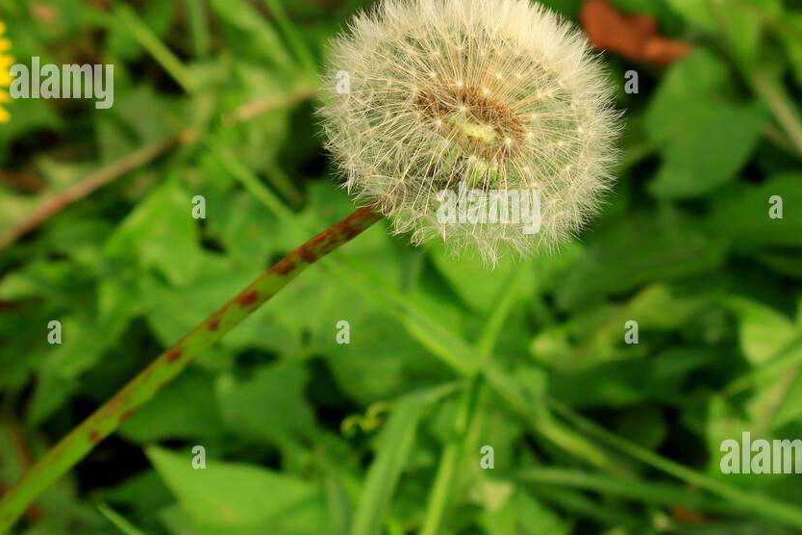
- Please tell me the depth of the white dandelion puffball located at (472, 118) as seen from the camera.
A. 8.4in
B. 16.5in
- A.
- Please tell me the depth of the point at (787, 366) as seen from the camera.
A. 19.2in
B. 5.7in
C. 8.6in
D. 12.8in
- D.
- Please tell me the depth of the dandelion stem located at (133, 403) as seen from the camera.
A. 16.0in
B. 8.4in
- B.
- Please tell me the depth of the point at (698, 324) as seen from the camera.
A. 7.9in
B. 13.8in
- B.
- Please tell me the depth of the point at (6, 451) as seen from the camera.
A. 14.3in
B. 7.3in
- A.
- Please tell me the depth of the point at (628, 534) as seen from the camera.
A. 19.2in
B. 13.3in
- B.
